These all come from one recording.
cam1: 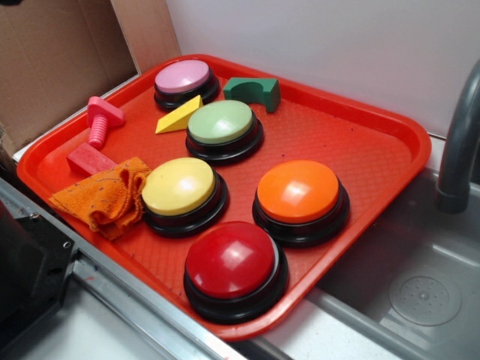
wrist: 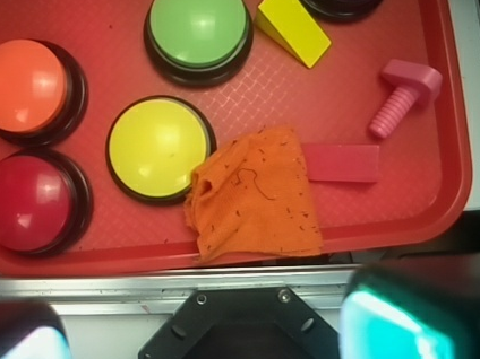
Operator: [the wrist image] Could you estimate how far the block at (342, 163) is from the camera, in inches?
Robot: 11.7 in
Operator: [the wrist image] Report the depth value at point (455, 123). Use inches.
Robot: 12.2 in
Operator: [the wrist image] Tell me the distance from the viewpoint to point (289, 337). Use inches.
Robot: 9.8 in
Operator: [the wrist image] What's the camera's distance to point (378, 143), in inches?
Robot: 12.5 in
